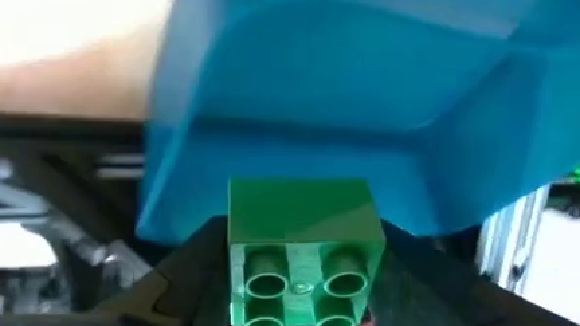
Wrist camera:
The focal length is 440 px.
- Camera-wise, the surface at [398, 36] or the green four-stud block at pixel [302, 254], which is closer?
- The green four-stud block at pixel [302, 254]
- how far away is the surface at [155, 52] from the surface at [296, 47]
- 6.1 cm
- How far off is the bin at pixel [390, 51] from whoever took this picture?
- 21.1 cm
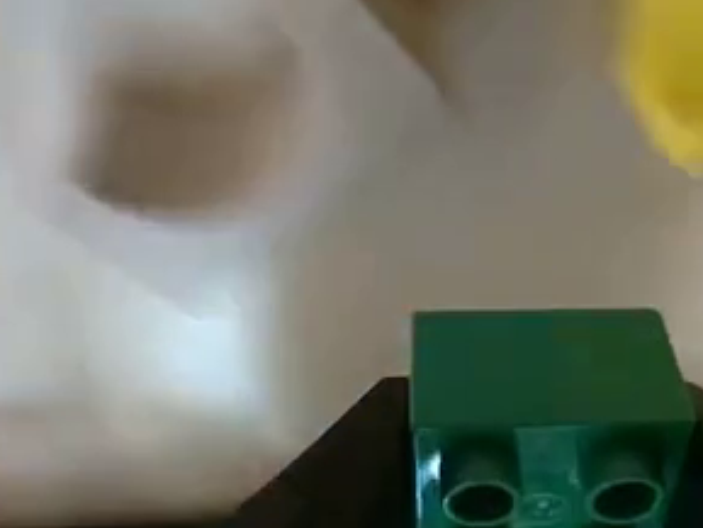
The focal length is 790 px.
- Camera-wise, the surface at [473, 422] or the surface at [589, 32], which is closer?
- The surface at [473, 422]
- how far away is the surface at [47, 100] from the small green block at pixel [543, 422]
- 10.9 cm
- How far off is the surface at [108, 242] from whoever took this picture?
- 16.9 cm
